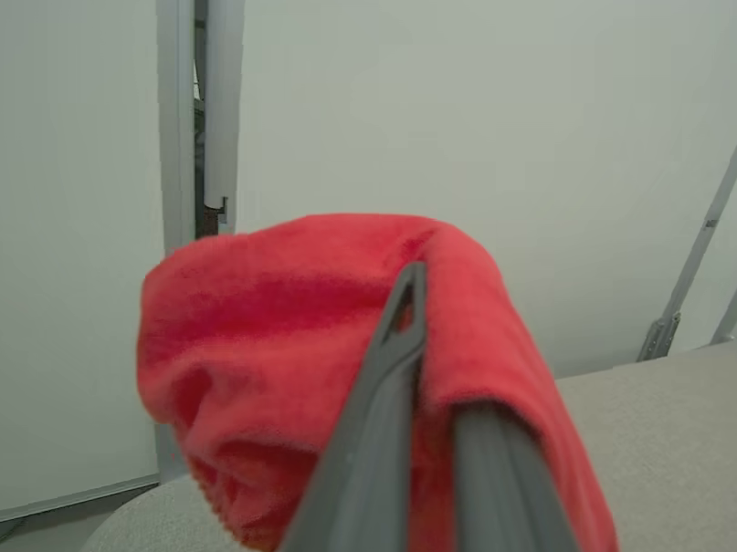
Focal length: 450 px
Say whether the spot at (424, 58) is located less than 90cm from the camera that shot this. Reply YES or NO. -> YES
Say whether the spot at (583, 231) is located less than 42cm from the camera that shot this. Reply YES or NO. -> NO
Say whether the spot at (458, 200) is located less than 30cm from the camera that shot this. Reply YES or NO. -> NO
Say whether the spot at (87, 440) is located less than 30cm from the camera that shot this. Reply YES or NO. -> NO
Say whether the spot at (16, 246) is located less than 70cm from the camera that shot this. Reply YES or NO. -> YES
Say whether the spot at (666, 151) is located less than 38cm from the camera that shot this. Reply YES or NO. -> NO
